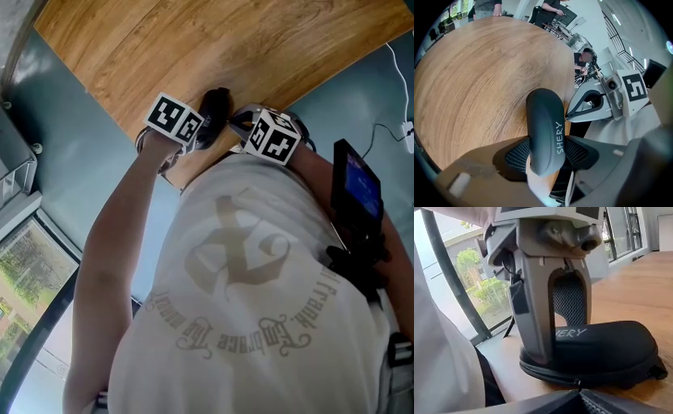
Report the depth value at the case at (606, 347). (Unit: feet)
0.3 ft.
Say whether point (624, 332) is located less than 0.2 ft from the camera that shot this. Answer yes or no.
No.
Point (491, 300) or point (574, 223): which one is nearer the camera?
Point (574, 223).
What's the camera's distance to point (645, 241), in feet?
13.6 ft.
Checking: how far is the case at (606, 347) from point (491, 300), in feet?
9.2 ft.
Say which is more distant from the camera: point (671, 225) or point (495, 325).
Point (671, 225).
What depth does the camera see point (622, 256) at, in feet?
12.8 ft.
